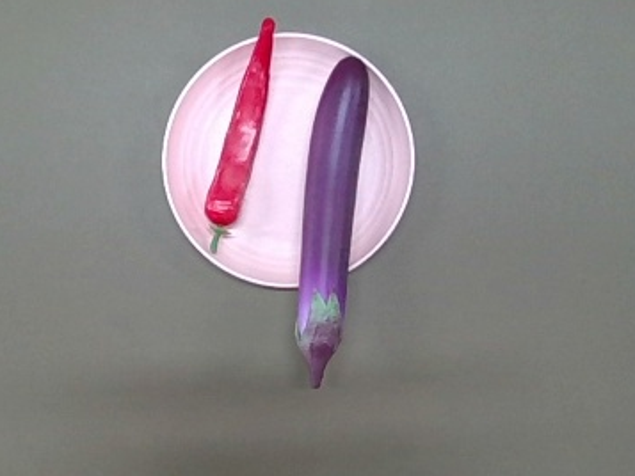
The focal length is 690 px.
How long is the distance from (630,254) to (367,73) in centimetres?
26.3

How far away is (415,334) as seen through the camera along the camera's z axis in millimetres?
579

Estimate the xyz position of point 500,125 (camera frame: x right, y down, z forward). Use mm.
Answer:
(146, -90, 579)

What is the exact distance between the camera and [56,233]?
56.1 cm

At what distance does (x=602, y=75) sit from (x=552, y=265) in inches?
6.14

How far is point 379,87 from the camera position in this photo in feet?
1.812

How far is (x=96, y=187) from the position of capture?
1.842ft

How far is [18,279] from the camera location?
559 millimetres

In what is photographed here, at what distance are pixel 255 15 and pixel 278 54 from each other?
0.041 m

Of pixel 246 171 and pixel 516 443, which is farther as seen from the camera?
pixel 516 443

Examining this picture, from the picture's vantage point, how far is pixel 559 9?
1.896 ft

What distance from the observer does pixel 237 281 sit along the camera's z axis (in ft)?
1.869

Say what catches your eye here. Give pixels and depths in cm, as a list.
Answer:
- pink plate (283, 199): 56.7 cm

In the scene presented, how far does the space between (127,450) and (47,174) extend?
0.797 feet

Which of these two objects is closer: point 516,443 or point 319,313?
point 319,313

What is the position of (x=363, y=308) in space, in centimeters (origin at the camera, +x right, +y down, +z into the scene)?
(3.7, 5.9, 57.6)

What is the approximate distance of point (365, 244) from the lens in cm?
55.6

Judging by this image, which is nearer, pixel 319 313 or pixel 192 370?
pixel 319 313
